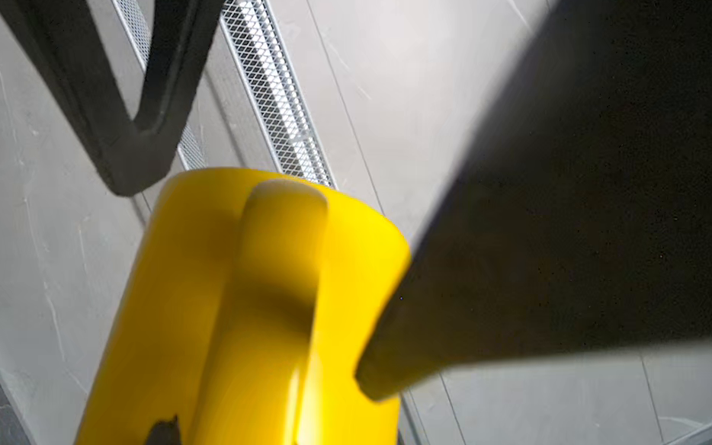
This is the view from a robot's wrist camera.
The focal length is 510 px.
The depth at the spot at (177,59) is 0.097 metres.
The depth at the spot at (211,35) is 0.100 metres.
The depth at the spot at (322,142) is 0.601 metres.
The depth at the spot at (36,247) is 0.526 metres.
